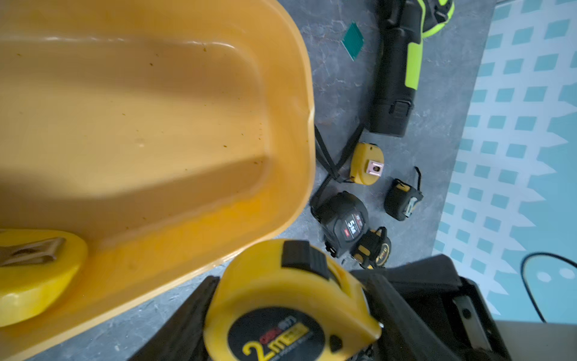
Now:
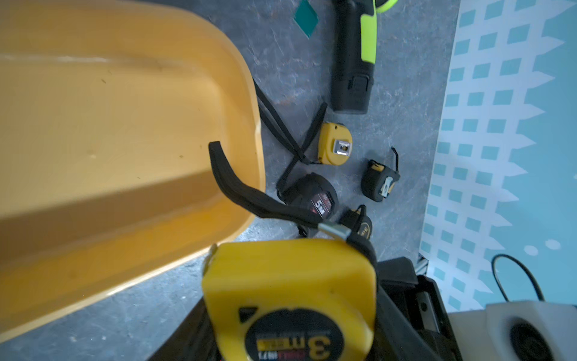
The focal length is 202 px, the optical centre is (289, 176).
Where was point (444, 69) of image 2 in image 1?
[469, 91]
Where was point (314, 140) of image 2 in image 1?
[349, 159]
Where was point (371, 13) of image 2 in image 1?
[419, 41]
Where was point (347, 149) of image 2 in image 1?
[379, 169]
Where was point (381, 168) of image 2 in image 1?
[407, 188]
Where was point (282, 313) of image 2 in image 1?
moved
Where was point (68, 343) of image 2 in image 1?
[112, 352]
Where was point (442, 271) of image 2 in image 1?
hidden
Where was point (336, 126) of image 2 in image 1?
[371, 147]
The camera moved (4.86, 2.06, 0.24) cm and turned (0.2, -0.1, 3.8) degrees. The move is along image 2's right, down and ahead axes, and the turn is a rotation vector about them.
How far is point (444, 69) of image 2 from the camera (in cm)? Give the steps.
Match in image 1: (469, 91)
Lens distortion: small, but non-square pixels can throw off triangulation
Depth ≈ 47.9 cm
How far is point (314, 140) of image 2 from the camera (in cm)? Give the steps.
Match in image 1: (349, 159)
Lens distortion: small
Corrected for the turn = (349, 159) rotated by (-0.2, 0.1, -3.8) degrees = (348, 156)
Disparity in x = 348 - 314 = 34 px
Pixels from centre = 348 - 289 = 59 px
Depth = (focal length · move right - pixels from centre · move ahead) / disparity = (202 · 4.86 - 59 · 0.24) / 34 = (981.72 - 14.16) / 34 = 967.56 / 34 = 28.5 cm
